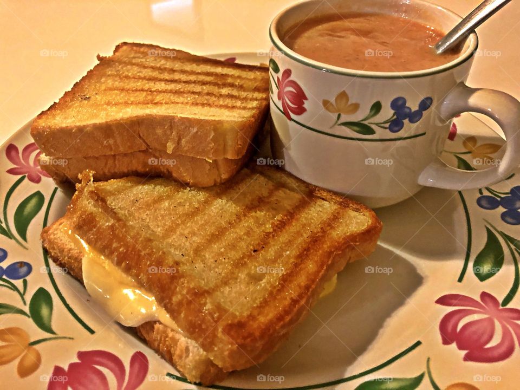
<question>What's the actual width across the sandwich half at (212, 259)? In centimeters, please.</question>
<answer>I'd say 7.7 centimeters.</answer>
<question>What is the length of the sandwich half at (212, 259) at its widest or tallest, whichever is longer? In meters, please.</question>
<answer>It's 0.125 meters long.</answer>
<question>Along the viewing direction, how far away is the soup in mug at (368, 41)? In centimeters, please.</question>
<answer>Its depth is about 27.2 centimeters.</answer>
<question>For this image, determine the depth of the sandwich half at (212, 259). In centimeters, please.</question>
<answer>Around 25.6 centimeters.</answer>
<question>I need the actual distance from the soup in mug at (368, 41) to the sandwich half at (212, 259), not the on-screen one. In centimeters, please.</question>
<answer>Somewhere around 10.9 centimeters.</answer>
